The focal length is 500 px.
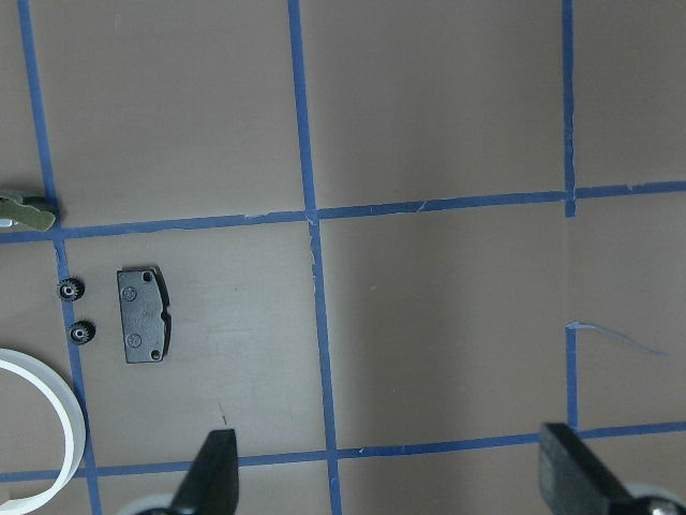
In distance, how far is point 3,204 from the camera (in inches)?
17.42

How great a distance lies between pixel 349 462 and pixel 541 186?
328 millimetres

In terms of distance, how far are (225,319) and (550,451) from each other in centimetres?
38.3

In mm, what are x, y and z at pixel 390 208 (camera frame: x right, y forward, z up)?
(42, 467, 48)

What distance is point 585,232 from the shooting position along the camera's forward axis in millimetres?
472

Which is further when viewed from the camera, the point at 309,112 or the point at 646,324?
the point at 646,324

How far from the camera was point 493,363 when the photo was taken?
48.7 cm

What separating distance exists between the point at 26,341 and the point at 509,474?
0.494 metres

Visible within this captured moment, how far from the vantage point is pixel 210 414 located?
19.29 inches

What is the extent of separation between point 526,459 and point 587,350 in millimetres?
126

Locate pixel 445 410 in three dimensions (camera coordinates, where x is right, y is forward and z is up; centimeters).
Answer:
(9.8, 49.2, -14.9)

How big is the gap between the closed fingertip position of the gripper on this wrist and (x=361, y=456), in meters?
0.365

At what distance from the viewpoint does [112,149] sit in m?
0.457

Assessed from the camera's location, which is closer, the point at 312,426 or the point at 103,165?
the point at 103,165

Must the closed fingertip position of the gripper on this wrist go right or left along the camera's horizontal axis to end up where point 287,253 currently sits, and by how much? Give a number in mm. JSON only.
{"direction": "left", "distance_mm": 67}

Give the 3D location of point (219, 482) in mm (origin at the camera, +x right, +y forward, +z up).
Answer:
(-32, 126, -56)

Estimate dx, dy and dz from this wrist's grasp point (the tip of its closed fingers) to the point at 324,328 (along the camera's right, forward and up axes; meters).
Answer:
(-0.033, 0.320, -0.010)

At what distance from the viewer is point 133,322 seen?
46.6 centimetres

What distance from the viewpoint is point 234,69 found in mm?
449

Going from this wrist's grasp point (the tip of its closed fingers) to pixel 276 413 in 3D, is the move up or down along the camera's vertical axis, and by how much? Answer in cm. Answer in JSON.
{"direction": "down", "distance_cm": 9.5}

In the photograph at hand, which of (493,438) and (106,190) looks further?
(493,438)

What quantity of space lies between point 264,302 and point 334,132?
0.173 m

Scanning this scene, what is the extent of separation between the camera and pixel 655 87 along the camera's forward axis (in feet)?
1.494

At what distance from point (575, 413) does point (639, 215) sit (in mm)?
203

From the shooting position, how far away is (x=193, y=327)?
479 mm
